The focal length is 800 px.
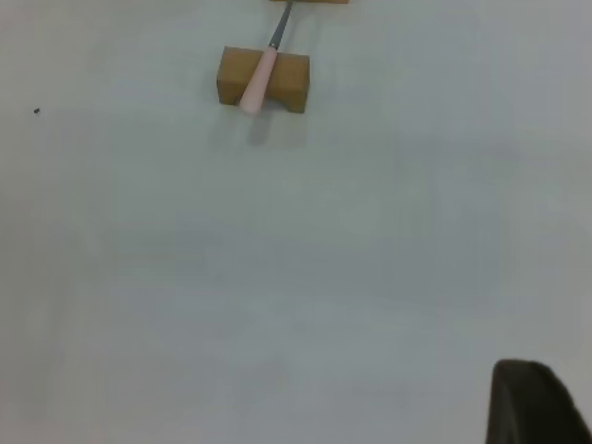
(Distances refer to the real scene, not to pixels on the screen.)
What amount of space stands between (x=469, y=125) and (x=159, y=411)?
0.273m

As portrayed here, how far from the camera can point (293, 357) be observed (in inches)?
18.41

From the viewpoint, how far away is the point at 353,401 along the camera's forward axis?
1.500ft

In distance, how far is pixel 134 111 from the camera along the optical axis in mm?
542

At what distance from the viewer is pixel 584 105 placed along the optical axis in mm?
548

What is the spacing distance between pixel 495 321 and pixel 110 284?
232mm

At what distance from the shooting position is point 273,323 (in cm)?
47.7

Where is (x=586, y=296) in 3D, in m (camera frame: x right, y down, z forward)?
(0.174, 0.044, 0.488)

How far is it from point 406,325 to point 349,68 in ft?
0.622

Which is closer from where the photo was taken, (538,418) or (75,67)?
(538,418)

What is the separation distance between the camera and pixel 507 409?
0.109 meters

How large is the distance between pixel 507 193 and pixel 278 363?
0.184 metres

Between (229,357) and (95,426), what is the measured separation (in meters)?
0.083

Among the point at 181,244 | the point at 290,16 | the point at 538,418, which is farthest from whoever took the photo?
the point at 290,16

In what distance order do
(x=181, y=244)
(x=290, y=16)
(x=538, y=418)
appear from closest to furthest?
(x=538, y=418) → (x=181, y=244) → (x=290, y=16)

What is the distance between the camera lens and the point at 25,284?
19.09 inches

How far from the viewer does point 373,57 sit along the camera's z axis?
564 millimetres

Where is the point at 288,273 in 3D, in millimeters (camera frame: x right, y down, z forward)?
(-5, 32, 491)

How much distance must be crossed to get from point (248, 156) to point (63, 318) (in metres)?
0.156

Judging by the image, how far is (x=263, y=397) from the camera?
457mm

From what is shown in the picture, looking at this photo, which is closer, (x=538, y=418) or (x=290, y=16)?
(x=538, y=418)

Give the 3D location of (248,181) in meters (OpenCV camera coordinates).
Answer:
(-0.031, -0.026, 0.519)

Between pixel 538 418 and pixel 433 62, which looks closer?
pixel 538 418
